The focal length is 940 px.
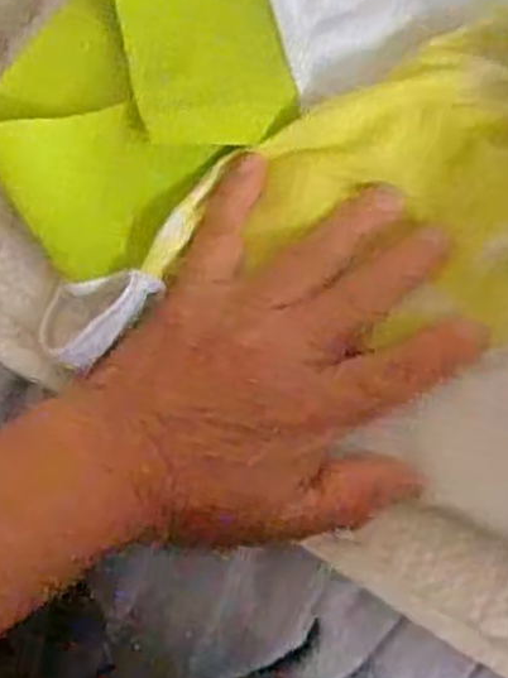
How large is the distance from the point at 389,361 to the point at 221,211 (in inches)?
3.31

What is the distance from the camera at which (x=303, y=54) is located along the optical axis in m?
0.37

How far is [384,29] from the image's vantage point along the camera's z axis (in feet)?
1.25

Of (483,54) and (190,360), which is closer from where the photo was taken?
(190,360)

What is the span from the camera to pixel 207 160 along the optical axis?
36.2cm

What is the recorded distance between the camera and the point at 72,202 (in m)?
0.35

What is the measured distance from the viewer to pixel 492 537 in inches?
14.15

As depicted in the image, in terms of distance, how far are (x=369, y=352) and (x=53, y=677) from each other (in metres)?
0.15

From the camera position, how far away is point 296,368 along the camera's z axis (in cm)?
34.6

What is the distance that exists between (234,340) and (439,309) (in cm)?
7.8

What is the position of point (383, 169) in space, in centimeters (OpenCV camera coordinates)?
(4.9, -6.5, 36.2)

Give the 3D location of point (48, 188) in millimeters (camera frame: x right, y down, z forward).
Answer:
(-77, -56, 347)

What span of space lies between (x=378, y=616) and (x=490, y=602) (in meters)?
0.04

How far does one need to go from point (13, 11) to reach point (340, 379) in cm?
23.1

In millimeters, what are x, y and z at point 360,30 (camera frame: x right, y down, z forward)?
(44, -126, 379)

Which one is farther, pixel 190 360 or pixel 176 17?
pixel 176 17

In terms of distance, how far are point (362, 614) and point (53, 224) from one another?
184 mm

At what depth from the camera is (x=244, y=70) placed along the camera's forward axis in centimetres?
37.1

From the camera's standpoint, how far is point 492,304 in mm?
361

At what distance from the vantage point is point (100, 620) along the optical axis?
32.5 cm
